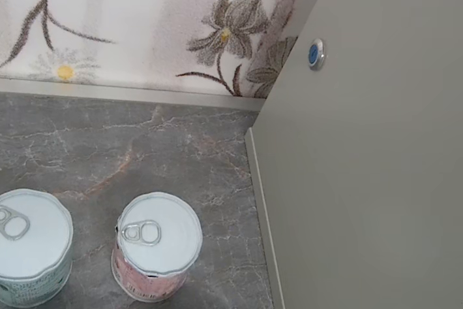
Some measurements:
Edge to edge, how wide is the pink can located at column 160, row 227 in meters? Just the number.
Answer:
0.071
Give me the depth of the pink can located at column 160, row 227. Use meters. Just the number.
Answer:
0.385
